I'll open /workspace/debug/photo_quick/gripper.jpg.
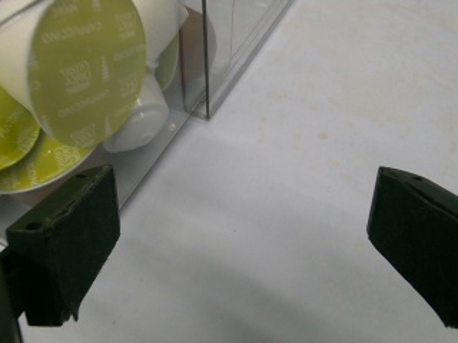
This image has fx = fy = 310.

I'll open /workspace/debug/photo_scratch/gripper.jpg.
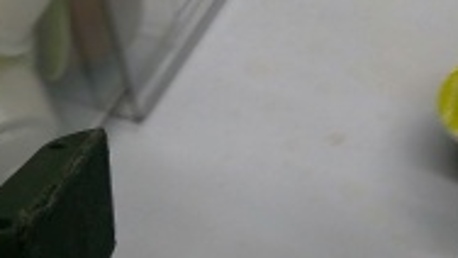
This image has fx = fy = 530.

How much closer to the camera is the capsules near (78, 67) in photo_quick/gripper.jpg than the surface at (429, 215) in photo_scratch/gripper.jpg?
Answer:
7.3 centimetres.
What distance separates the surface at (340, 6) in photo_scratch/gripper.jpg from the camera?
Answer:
22.9 centimetres.
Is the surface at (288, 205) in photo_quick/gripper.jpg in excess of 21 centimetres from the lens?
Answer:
No.
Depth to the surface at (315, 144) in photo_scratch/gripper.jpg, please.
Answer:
18.3 centimetres.
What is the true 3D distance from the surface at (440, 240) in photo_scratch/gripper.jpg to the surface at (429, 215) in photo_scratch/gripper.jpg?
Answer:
0.9 centimetres.
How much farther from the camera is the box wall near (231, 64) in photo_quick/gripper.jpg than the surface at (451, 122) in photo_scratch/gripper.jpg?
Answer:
4.6 centimetres.
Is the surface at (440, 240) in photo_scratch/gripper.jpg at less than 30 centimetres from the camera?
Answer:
Yes.
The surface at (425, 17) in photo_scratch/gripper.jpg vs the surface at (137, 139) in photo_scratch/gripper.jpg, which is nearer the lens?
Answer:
The surface at (137, 139) in photo_scratch/gripper.jpg.
